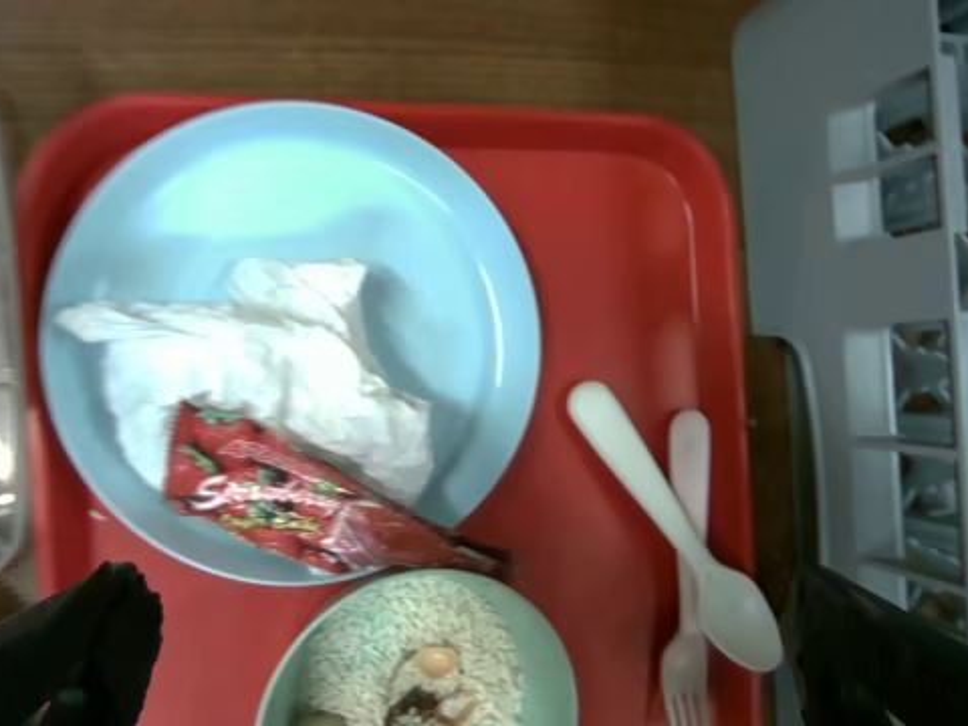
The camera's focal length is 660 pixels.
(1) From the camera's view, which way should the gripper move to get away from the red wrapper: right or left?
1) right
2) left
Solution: 1
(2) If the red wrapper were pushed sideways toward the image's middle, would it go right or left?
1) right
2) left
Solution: 1
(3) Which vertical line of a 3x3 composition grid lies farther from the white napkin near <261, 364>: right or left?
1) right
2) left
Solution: 1
